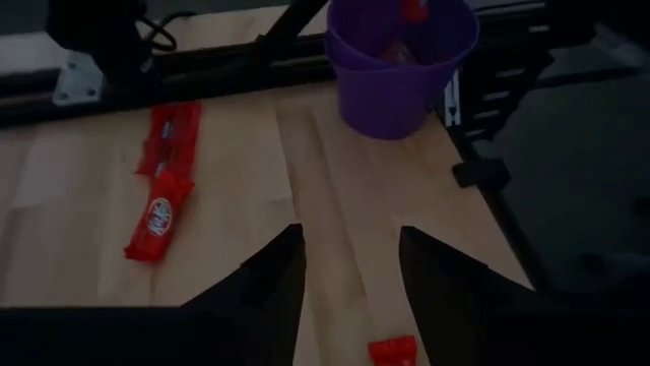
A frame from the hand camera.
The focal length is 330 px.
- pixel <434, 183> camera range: 35.4 cm
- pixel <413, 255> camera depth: 9.3 cm
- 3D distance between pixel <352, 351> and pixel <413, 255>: 20.6 cm
